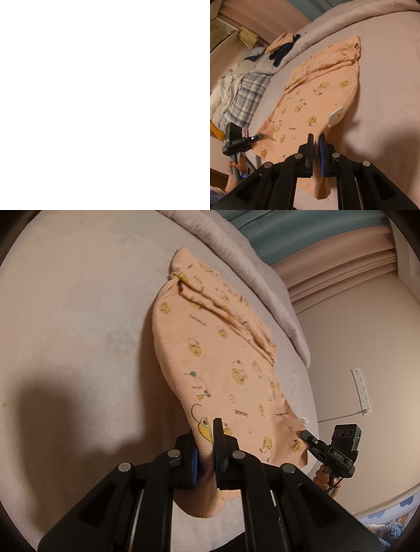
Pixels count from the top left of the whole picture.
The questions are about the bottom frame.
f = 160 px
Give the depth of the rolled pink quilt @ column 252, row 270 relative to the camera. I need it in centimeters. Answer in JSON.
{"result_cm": 50.1}
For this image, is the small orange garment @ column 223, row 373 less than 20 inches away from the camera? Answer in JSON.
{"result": true}
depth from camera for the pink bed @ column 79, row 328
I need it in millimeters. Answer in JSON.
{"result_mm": 103}
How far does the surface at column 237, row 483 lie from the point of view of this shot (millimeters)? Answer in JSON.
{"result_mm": 65}
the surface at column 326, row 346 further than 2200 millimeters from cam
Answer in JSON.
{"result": false}
